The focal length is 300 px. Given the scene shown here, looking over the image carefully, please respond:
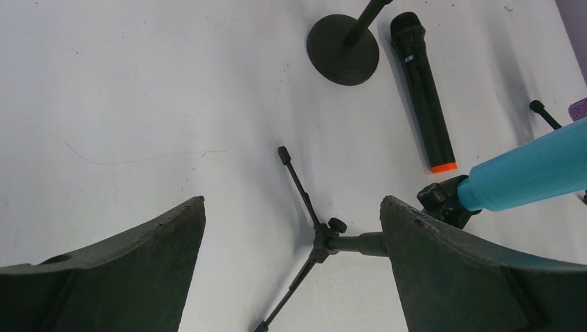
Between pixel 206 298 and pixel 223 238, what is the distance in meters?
0.063

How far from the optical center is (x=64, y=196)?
294 millimetres

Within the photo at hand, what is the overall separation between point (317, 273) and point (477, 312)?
29.2 centimetres

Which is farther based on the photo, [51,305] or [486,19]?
[486,19]

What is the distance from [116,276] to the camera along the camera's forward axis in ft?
0.251

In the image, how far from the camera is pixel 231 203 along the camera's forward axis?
33.9 centimetres

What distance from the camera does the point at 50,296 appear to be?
2.21 inches

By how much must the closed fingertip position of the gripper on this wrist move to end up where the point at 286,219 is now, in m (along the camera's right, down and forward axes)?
(-0.010, 0.044, 0.203)

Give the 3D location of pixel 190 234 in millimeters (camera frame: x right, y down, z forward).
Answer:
(-46, 29, 129)

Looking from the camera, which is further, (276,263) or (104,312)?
(276,263)

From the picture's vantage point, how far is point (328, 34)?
416mm

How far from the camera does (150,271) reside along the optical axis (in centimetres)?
9.4

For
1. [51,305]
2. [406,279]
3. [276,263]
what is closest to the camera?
[51,305]

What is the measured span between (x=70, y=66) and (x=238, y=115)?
0.189 metres

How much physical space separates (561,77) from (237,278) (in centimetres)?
69.5

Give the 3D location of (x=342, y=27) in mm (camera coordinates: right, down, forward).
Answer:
(67, -198, 423)

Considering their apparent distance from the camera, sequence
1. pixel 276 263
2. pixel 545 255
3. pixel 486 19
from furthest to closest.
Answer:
pixel 486 19 > pixel 545 255 > pixel 276 263

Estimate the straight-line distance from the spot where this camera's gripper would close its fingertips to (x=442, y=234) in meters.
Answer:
0.074

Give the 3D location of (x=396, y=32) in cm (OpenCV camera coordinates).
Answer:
(14.9, -19.9, 43.9)

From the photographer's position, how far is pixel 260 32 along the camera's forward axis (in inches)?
15.93

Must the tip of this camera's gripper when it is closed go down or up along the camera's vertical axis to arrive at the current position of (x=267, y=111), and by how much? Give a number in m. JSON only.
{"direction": "up", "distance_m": 0.089}

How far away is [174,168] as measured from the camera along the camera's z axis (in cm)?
33.1

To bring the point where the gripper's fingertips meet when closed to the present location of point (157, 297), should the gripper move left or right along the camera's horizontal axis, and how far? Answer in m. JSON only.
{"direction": "left", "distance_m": 0.044}

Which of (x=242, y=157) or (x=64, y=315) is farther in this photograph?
(x=242, y=157)

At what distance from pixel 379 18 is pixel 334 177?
0.281 meters

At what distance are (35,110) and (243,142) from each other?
21.5 centimetres

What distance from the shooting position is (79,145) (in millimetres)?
310
